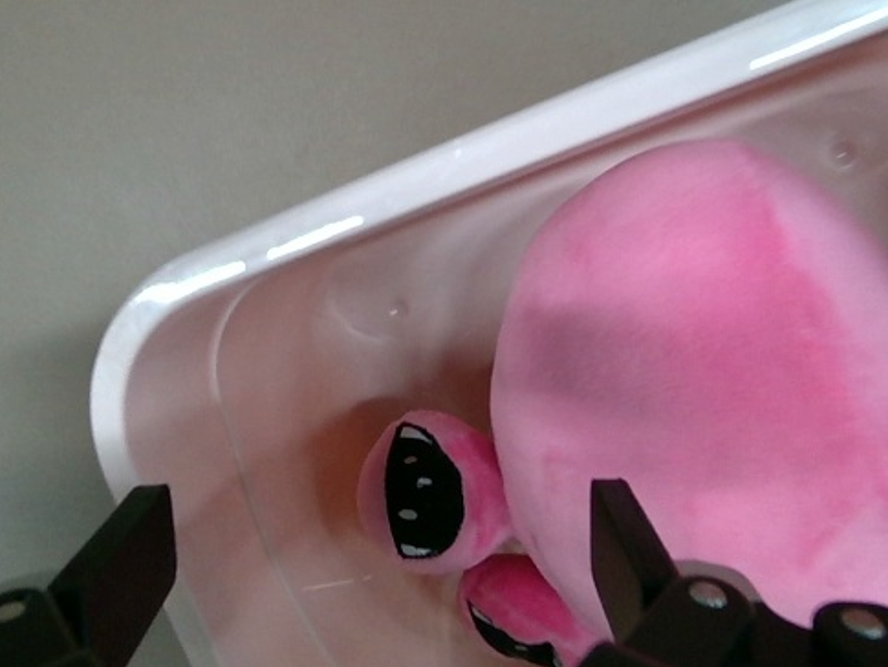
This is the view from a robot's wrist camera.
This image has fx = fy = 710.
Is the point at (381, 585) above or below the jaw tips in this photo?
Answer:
below
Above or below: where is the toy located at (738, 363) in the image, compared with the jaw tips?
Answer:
above
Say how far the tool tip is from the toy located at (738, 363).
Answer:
97 millimeters
